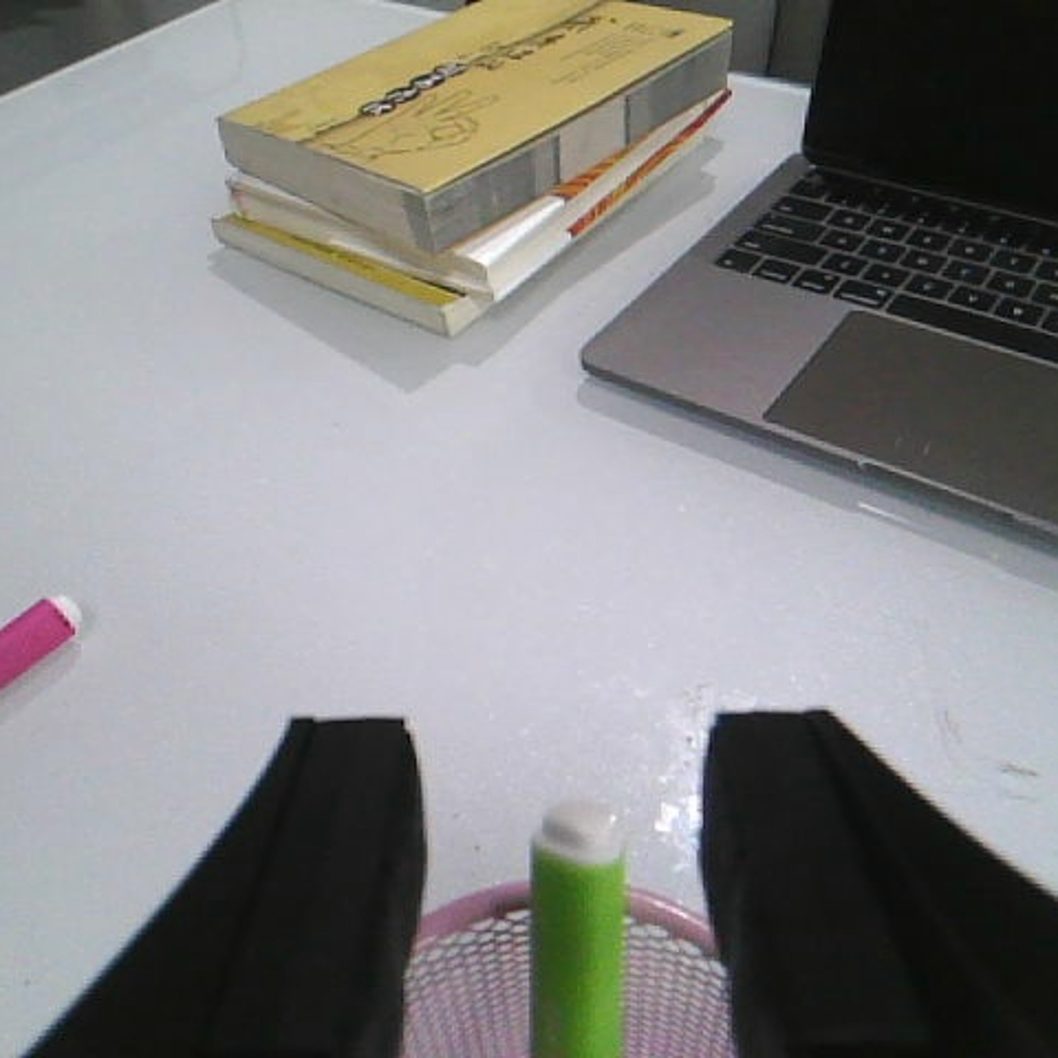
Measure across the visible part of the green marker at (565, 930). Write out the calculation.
Real size ≈ 1.1 cm
Edges: (532, 930), (624, 930)
Apparent size = 624 − 532 = 92 px
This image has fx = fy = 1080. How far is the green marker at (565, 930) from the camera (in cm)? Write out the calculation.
Depth = focal length × real size / apparent size = 1080 × 1.1 / 92 = 12.9 cm
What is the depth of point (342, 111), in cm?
50.4
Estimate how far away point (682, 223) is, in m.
0.540
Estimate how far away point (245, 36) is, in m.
0.754
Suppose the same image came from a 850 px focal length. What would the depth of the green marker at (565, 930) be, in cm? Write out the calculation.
Depth = focal length × real size / apparent size = 850 × 1.1 / 92 = 10.2 cm
